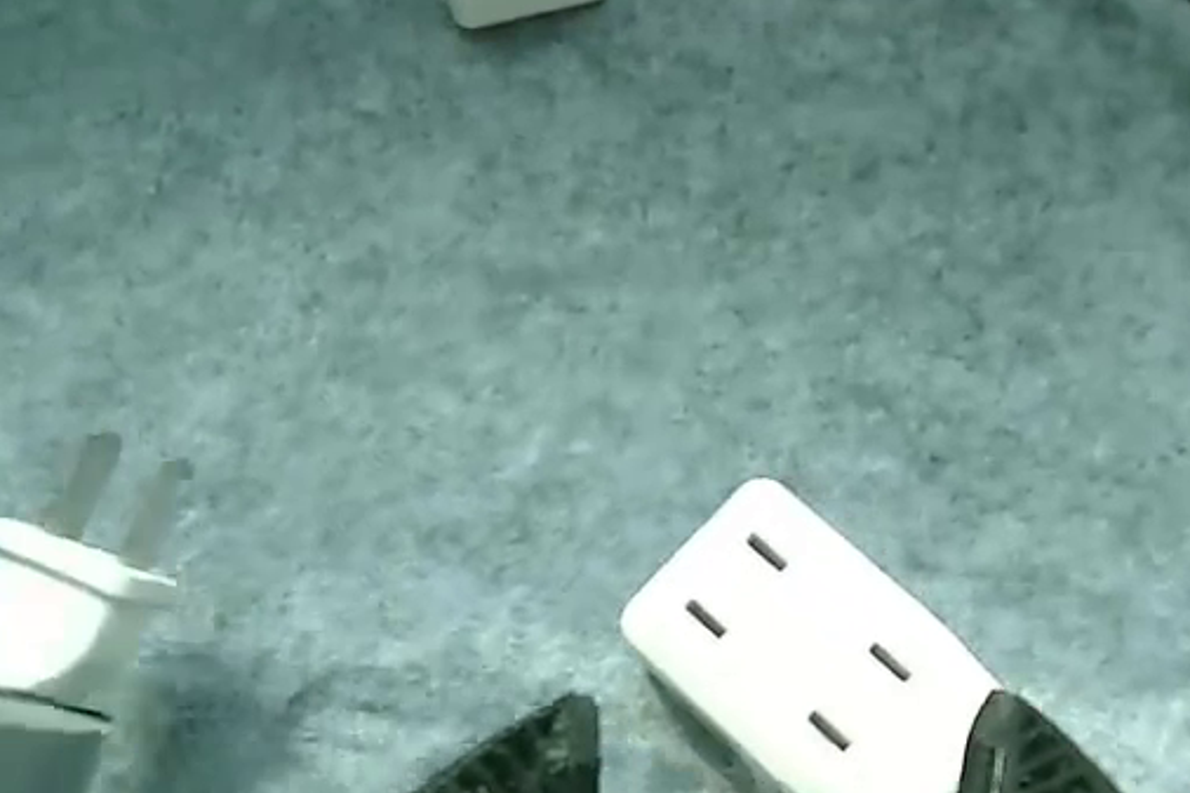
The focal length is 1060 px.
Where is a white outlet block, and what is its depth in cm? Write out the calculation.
Position in the image: (819, 671)
Opposite edges: (755, 764), (908, 594)
Span in pixels = sqrt((908 - 755)^2 + (764 - 594)^2) = 229 px
Actual span ≈ 3.0 cm
Distance from the camera = focal length * actual span / span in pixels = 1060 * 3.0 / 229 = 13.9 cm
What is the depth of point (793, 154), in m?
0.185
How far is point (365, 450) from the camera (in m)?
0.174
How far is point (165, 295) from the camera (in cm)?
18.5
